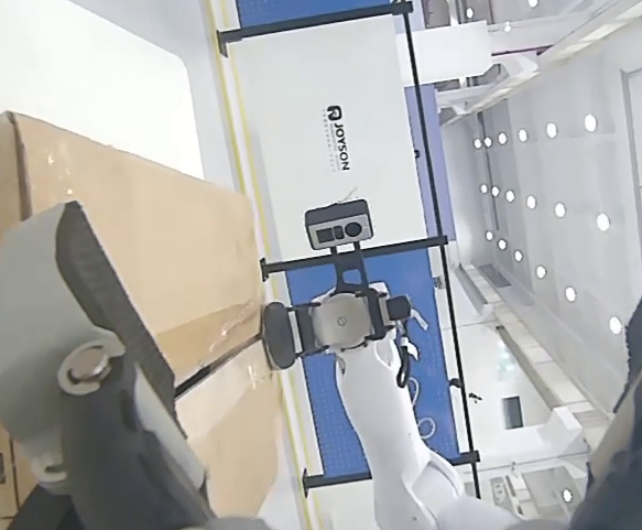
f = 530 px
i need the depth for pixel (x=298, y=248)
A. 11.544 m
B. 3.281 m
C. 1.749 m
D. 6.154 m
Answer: B.
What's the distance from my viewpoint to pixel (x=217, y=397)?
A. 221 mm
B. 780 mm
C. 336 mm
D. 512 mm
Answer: C.
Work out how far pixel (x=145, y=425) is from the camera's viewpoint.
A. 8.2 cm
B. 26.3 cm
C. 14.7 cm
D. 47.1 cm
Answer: A.
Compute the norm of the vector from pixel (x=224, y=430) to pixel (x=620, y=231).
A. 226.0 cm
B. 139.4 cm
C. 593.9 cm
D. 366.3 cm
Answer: C.
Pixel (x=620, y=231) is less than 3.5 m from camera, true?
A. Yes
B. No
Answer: B.
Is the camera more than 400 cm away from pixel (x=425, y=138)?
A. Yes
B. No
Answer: B.
